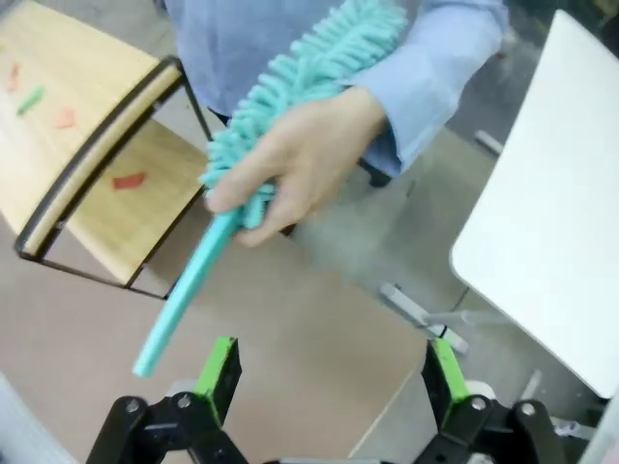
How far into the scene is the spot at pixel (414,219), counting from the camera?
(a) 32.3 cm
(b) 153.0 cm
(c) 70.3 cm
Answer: (b)
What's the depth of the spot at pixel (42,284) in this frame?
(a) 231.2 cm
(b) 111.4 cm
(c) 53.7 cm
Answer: (c)
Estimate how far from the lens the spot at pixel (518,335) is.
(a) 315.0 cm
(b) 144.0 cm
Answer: (b)
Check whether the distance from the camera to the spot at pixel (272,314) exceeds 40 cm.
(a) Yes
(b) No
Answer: (a)
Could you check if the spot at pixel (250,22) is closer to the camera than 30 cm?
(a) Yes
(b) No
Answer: (b)
